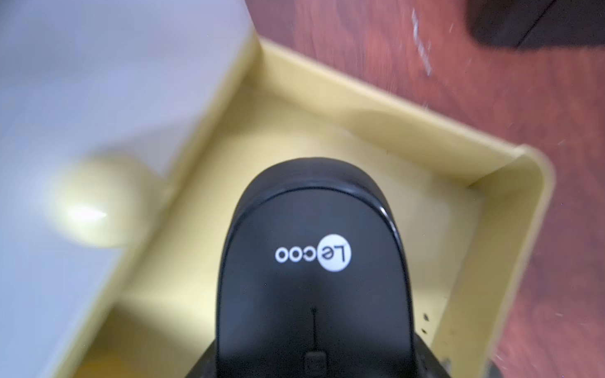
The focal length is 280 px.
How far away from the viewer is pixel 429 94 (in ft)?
0.650

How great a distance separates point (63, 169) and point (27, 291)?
1.49 inches

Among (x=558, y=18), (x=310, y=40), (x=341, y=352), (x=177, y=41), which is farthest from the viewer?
(x=310, y=40)

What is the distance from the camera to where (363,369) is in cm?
6.8

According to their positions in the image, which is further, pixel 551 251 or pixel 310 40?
pixel 310 40

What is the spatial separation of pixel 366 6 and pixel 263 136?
130 mm

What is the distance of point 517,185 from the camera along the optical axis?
0.142 meters

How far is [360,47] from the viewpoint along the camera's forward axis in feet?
0.706

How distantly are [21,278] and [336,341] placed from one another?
0.307ft

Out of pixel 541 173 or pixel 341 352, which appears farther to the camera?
pixel 541 173

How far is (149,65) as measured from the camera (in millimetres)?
98

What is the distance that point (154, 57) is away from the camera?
0.098 meters

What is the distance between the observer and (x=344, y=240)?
0.070m

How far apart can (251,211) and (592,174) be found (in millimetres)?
226

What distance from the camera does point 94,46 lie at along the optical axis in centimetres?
8.3

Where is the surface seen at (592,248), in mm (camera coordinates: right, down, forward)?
(180, 34, 160)

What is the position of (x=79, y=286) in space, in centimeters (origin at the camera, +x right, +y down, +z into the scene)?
(-8.1, 3.4, 10.7)

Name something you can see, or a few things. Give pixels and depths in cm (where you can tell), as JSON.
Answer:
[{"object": "black mouse", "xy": [313, 277], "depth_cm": 7.0}, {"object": "open yellow drawer", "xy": [507, 252]}]
